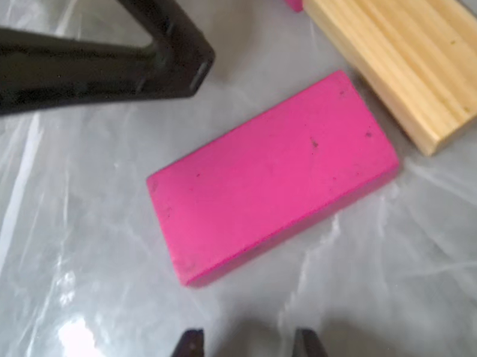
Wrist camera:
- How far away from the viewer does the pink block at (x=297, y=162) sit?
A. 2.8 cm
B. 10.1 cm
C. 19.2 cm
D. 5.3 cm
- B
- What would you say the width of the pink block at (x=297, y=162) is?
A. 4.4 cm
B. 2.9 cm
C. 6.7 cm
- B
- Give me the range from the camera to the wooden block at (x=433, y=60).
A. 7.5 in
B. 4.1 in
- B
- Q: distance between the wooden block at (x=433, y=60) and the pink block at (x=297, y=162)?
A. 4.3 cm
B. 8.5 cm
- A
